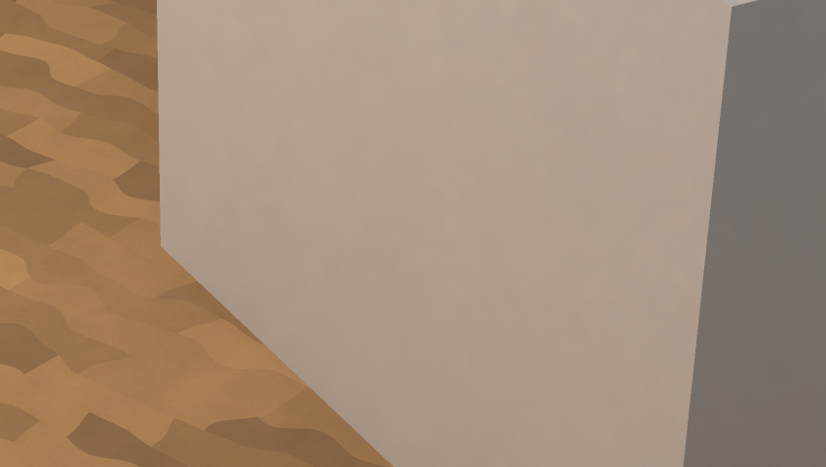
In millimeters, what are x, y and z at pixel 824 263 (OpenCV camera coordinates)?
(108, 8, 687)

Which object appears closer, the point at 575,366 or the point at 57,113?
the point at 575,366

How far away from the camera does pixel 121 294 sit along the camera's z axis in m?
0.922

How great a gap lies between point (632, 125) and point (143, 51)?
453mm

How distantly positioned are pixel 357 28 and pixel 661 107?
151 millimetres

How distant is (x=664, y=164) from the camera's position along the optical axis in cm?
66.6

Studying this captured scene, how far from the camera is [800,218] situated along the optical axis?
0.674 meters

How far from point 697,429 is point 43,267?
32.5 cm

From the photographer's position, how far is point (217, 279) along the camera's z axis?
917 millimetres

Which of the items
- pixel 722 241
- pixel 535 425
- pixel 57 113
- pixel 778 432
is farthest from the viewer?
pixel 57 113

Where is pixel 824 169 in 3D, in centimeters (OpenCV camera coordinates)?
(10.6, -1.6, 67.0)

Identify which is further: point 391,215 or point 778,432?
point 391,215

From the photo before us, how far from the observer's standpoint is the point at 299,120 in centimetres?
83.3

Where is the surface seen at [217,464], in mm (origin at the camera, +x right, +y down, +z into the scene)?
(-62, 74, 834)

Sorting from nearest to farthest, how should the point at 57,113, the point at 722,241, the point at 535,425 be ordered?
the point at 722,241 < the point at 535,425 < the point at 57,113

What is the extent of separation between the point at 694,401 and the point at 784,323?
0.032 meters

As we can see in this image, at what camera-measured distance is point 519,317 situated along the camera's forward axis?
746mm

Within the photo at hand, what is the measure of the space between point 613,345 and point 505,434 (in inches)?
2.91

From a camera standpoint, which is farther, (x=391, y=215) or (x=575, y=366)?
(x=391, y=215)

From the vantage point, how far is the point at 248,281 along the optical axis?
89.5cm

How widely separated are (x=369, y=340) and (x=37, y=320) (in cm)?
13.9

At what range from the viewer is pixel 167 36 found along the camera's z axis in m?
0.903

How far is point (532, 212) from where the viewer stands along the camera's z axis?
72.6 cm
